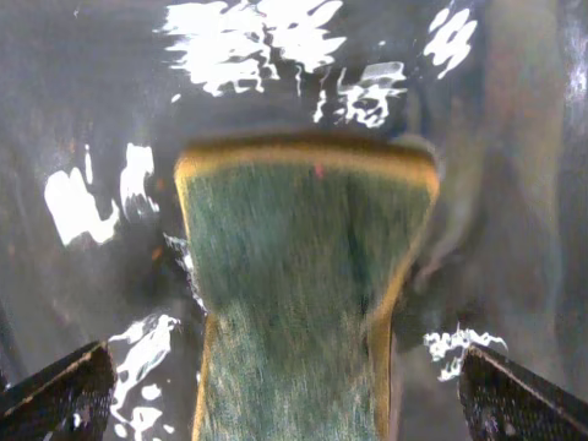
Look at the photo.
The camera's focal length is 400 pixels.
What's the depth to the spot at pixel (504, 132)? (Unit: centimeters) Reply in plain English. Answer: Relative to the camera, the spot at pixel (504, 132) sits at a depth of 9.3 cm.
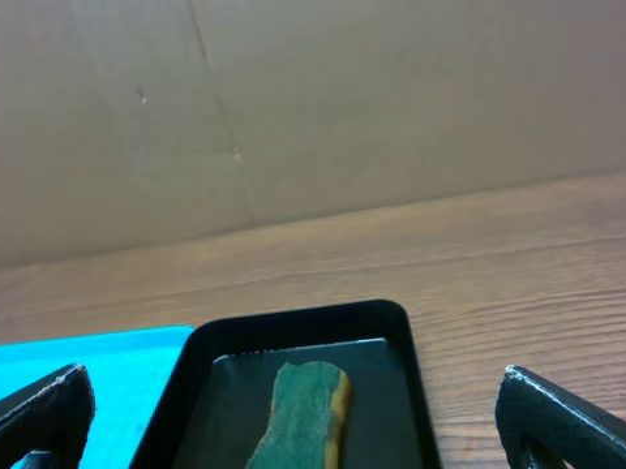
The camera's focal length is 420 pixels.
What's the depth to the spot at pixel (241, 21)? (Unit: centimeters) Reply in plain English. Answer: Relative to the camera, the spot at pixel (241, 21) sits at a depth of 52.2 cm.
